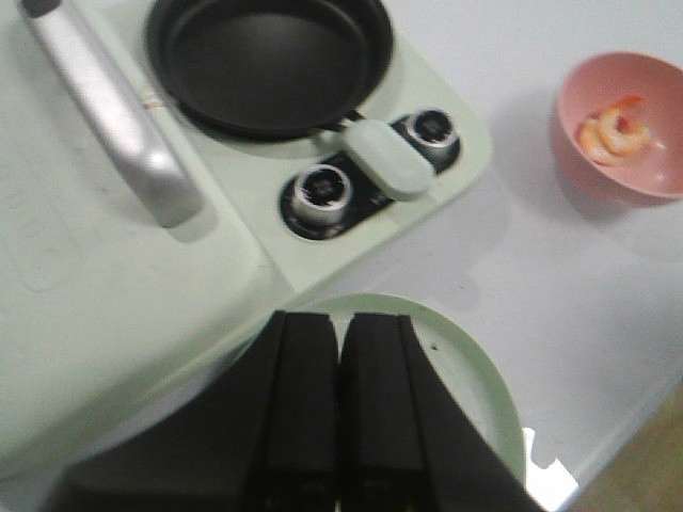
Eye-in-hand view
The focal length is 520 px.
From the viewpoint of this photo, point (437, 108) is 14.5 inches away.
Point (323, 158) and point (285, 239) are 2.5 inches apart.
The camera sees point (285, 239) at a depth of 12.2 inches.
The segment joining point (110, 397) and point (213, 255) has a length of 3.0 inches.
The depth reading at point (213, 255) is 9.5 inches.
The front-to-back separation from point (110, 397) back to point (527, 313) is 5.4 inches.
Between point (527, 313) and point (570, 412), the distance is 2.7 inches.
